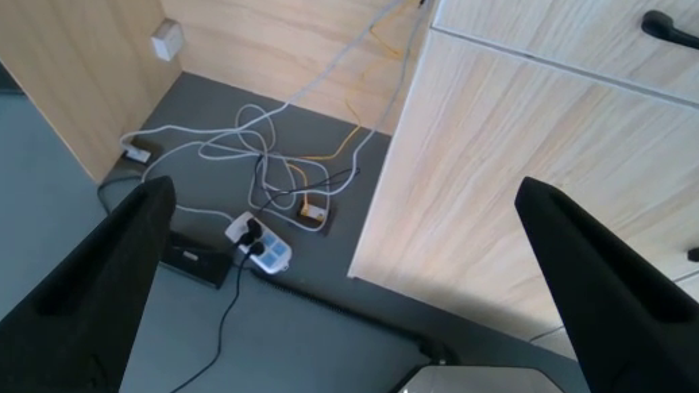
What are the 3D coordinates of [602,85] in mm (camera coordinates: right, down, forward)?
(240, -106, 450)

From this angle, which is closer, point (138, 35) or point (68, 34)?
point (68, 34)

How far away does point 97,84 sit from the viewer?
3.218 feet

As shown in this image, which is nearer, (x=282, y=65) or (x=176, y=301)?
(x=176, y=301)

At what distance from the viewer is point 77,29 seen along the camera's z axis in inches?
34.84

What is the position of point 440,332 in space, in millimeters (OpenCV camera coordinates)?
(206, 311, 1039)

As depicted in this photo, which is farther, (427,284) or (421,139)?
(427,284)

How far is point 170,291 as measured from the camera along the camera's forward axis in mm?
999

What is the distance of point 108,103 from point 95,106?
0.129ft

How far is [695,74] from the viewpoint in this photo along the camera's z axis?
41.8 centimetres

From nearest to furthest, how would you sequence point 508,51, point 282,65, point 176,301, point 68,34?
point 508,51 → point 68,34 → point 176,301 → point 282,65

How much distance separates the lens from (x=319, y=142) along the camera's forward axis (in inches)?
47.79

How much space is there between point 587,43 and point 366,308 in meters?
0.759

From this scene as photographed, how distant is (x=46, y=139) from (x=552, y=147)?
1.186m

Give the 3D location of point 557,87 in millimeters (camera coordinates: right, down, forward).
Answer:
(206, -109, 465)

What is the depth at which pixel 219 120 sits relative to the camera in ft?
3.970

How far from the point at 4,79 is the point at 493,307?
4.551ft

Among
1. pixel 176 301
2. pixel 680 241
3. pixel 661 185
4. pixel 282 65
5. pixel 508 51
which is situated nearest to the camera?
pixel 508 51

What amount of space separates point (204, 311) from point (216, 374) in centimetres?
14.0

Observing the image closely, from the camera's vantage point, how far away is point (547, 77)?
1.506 feet

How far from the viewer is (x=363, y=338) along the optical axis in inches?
39.89

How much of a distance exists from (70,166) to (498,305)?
1.066m

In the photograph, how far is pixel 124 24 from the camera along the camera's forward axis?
3.285 feet
